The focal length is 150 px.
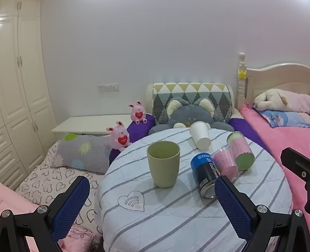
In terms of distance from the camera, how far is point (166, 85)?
130.4 cm

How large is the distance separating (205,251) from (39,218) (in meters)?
0.281

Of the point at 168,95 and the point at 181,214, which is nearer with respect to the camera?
the point at 181,214

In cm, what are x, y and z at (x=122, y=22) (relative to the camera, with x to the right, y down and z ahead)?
(-30.0, -98.4, 116.6)

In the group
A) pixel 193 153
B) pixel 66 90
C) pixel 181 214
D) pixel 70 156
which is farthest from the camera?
pixel 66 90

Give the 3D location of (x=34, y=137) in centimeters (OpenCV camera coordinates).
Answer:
(-149.4, 12.1, 143.6)

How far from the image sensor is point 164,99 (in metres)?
1.243

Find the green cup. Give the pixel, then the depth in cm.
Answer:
(163, 163), 32.4 cm

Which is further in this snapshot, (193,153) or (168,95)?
(168,95)

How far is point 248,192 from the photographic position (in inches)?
12.05

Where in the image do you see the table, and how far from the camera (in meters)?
[166, 230], 0.252 meters

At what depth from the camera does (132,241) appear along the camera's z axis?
234 millimetres

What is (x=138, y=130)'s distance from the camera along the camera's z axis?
3.321 feet

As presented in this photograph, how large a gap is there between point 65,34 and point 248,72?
1954mm

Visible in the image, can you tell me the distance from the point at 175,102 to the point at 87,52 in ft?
3.509

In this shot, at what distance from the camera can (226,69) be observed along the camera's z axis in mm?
1200

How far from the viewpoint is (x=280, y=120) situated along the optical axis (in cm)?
89.0

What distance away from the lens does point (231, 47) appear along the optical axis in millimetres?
1096

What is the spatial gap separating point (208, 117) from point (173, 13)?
949mm
